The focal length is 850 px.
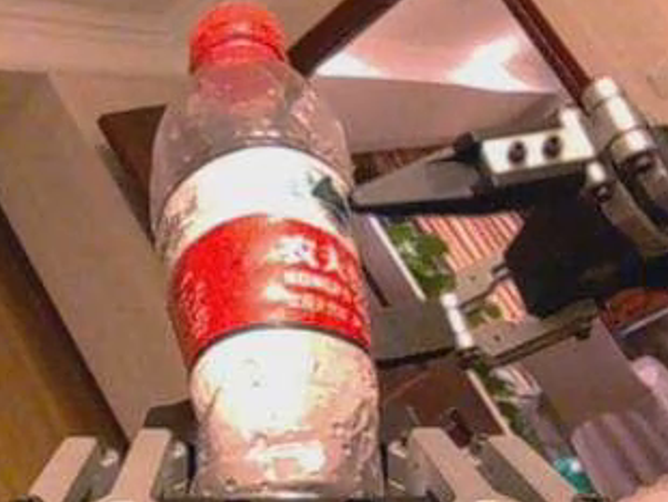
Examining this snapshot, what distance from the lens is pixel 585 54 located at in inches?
95.29

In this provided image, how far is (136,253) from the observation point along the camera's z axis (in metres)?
2.334

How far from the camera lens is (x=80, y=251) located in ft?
7.933

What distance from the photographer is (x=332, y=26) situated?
8.774 feet

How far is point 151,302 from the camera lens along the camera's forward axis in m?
2.331

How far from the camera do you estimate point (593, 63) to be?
2.426 meters

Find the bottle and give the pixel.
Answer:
(268, 307)
